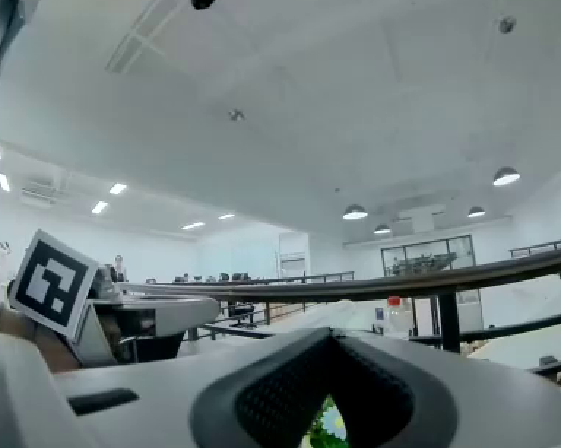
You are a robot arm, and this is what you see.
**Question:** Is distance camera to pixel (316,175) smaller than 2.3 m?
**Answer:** no

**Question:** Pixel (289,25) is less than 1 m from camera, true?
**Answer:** no

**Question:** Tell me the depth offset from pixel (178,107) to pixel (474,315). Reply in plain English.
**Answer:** 2.2 m.

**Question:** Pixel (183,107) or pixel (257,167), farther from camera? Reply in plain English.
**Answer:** Pixel (257,167), it's more distant.

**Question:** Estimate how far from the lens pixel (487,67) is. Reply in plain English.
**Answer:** The depth is 1.8 m.

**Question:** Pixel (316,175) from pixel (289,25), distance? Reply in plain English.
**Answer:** About 3.7 m, straight-line.

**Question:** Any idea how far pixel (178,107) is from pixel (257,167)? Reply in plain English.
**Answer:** Roughly 1.7 m in a straight line.

